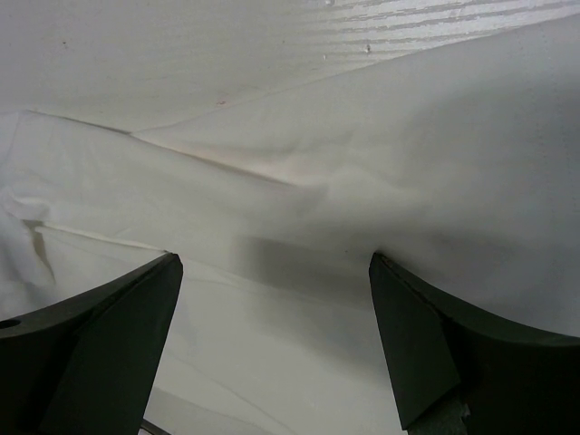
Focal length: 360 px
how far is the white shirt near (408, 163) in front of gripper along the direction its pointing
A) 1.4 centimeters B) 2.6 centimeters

B

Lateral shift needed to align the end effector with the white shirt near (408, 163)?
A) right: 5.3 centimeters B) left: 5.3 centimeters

A

